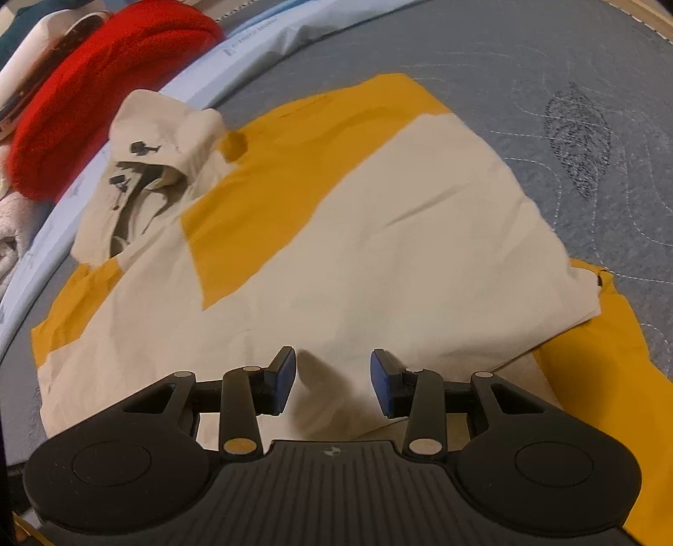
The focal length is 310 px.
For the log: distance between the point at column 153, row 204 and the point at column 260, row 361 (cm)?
24.3 cm
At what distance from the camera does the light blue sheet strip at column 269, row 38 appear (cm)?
40.4 cm
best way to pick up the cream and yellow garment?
Pinch a raised fold of the fabric between the fingertips and lift slowly so it doesn't slip or snag.
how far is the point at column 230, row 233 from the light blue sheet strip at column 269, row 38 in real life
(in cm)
41.0 cm
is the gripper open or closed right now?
Open
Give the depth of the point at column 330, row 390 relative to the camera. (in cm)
16.9 cm
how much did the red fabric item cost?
Can't tell the price from a photo.
